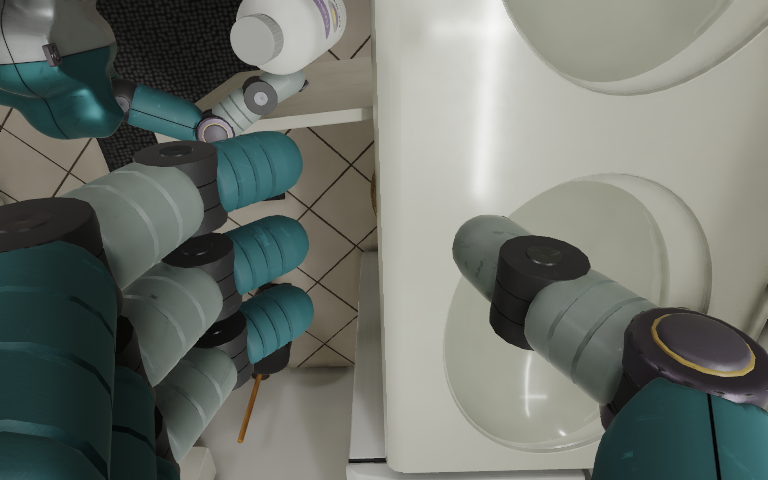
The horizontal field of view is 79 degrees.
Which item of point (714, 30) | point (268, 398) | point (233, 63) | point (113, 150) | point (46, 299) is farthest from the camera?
point (268, 398)

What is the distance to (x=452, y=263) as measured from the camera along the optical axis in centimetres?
65.3

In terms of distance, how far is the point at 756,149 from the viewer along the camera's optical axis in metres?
0.574

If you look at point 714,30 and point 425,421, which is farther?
point 425,421

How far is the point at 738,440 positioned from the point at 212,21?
1.463 metres

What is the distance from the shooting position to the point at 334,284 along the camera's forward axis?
1.747 meters

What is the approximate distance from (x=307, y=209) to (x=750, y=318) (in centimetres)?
122.6

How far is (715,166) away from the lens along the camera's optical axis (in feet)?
1.919

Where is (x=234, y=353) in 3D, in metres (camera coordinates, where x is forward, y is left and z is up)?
(0.185, 0.060, -0.045)

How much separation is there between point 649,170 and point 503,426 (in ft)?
1.775

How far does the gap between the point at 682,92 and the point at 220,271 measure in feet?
1.901

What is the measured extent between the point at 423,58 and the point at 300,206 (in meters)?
1.120

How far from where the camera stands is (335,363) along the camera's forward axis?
1949 millimetres

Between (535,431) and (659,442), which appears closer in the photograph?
(659,442)

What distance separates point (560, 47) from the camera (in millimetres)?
567

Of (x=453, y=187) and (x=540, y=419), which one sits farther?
(x=540, y=419)

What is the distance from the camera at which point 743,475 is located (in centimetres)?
8.9

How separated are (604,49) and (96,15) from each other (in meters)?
0.545

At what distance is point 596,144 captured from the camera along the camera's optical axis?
569 mm

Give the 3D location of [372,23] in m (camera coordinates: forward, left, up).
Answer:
(0.517, 0.013, 0.241)

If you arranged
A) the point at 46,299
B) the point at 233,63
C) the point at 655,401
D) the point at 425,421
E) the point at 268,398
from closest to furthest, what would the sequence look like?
the point at 46,299
the point at 655,401
the point at 425,421
the point at 233,63
the point at 268,398

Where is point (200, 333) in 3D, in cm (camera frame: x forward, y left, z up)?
(15.7, 6.2, -3.2)

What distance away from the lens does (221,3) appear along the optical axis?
1.263 m
